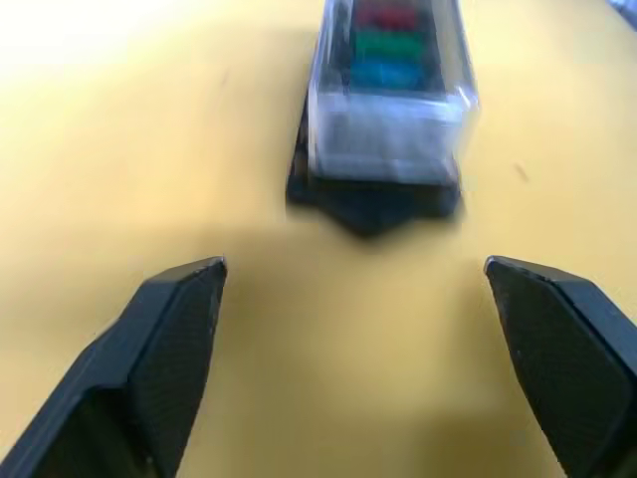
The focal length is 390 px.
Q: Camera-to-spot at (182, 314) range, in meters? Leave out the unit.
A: 0.072
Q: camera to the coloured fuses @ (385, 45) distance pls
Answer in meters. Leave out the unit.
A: 0.112
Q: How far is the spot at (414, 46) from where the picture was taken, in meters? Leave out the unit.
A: 0.112
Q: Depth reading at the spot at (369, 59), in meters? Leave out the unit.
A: 0.109
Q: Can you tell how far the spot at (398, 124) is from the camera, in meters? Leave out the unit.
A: 0.104
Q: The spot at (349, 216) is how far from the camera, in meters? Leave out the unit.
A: 0.114
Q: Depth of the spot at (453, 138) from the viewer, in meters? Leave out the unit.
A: 0.106
